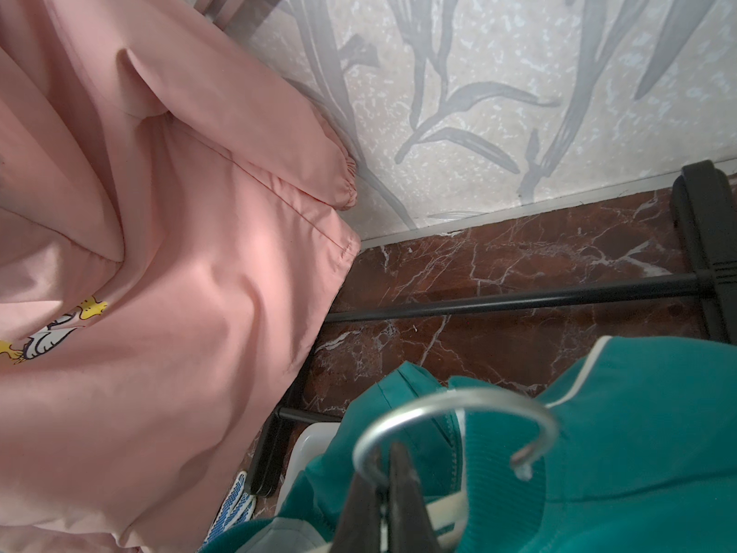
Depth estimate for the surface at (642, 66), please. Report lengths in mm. 274 mm.
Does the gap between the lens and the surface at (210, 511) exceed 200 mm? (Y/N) Y.
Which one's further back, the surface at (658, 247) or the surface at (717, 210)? The surface at (658, 247).
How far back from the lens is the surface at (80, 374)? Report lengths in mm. 301 mm.
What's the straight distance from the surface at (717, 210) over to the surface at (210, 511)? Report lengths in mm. 553 mm.
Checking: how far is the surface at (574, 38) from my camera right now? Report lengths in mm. 275 mm.
